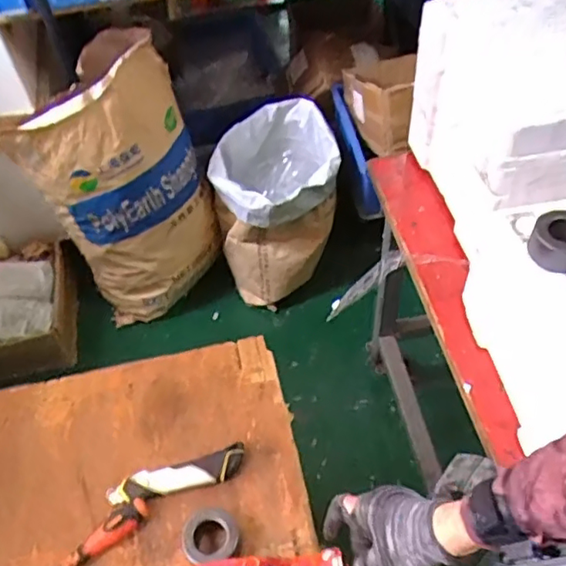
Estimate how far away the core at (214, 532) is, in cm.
65.4
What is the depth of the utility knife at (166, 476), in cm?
71.4
